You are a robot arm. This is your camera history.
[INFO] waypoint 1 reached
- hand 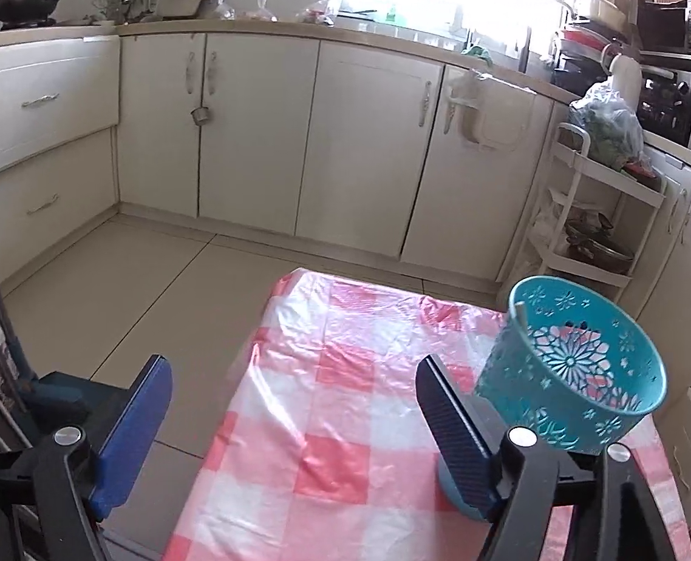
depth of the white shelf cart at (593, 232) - 95.8 centimeters.
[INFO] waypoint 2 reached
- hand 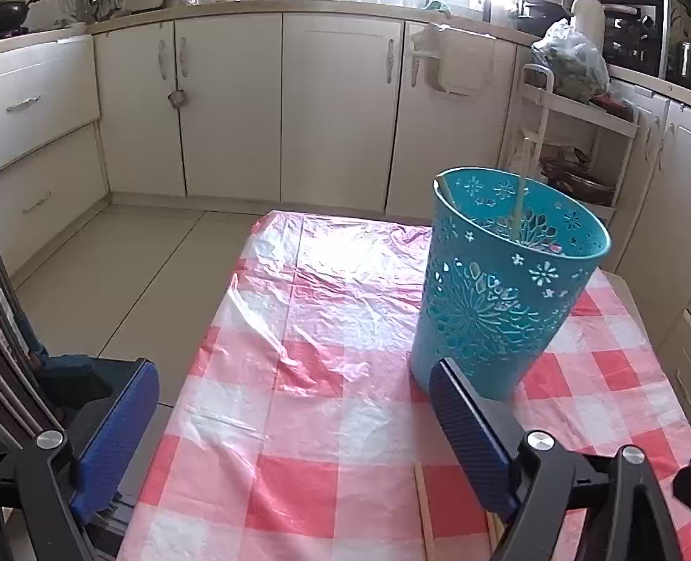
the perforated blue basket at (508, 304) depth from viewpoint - 20.4 centimeters.
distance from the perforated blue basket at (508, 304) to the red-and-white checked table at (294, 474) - 17.0 centimeters.
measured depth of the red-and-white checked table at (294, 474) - 22.2 centimeters.
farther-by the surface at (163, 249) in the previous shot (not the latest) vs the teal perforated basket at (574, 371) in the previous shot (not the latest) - 93.5 centimeters.
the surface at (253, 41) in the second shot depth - 95.5 centimeters.
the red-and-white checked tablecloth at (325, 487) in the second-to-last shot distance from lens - 24.5 centimeters.
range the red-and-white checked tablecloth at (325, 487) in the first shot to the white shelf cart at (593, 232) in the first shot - 109.2 centimeters.
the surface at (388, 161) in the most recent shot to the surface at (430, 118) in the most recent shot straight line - 20.4 centimeters.
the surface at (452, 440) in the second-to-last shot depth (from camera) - 9.1 centimeters.
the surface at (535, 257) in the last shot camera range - 17.9 centimeters.
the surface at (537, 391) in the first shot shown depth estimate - 17.2 centimeters.
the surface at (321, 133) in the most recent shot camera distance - 113.8 centimeters.
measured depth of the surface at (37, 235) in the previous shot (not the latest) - 86.0 centimeters.
